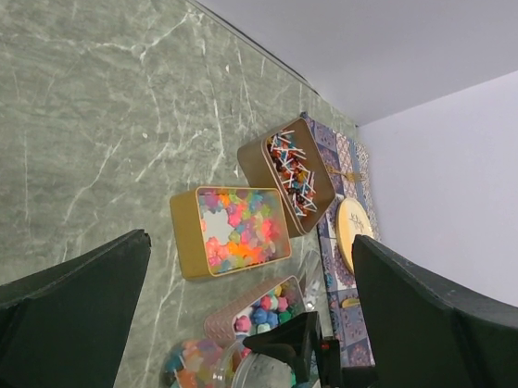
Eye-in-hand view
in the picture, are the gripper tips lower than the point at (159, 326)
No
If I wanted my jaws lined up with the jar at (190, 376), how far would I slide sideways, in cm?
Left 7.9 cm
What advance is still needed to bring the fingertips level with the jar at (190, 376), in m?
Around 0.022 m
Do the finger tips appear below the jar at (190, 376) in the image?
No
